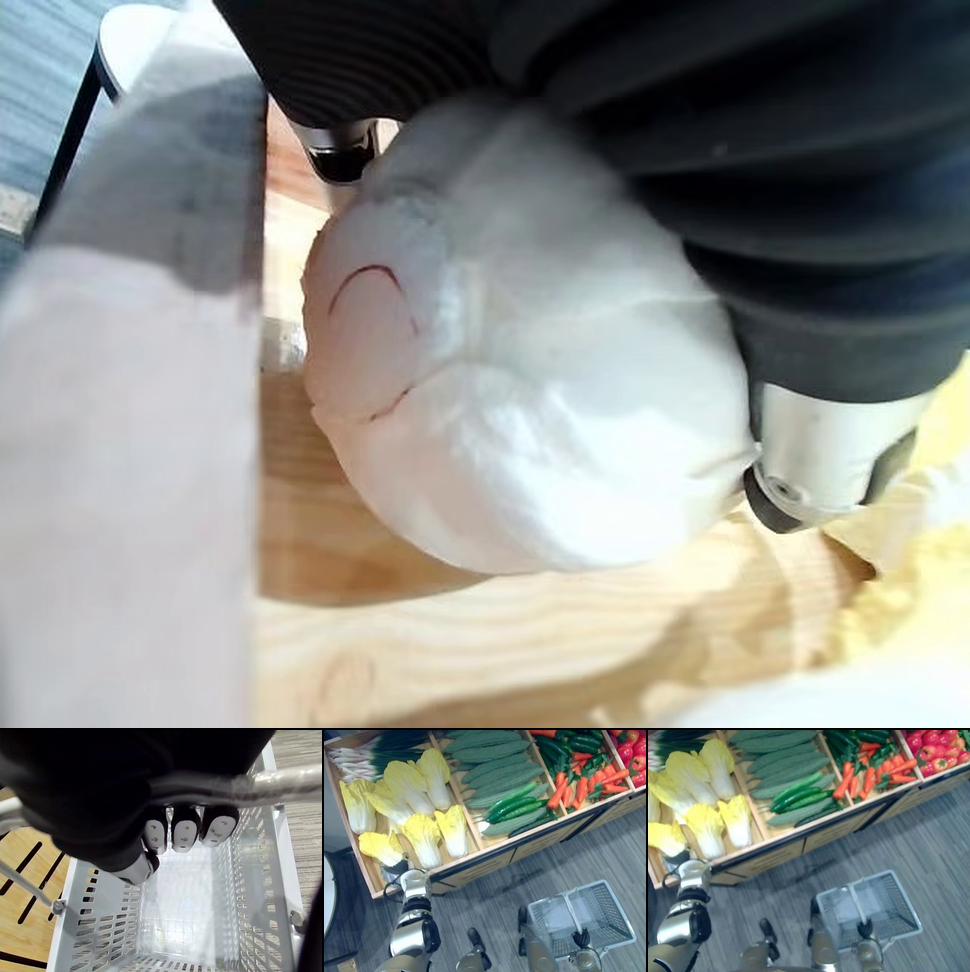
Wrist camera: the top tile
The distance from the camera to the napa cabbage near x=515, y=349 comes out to 68 millimeters.
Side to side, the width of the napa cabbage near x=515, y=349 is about 83 millimeters.
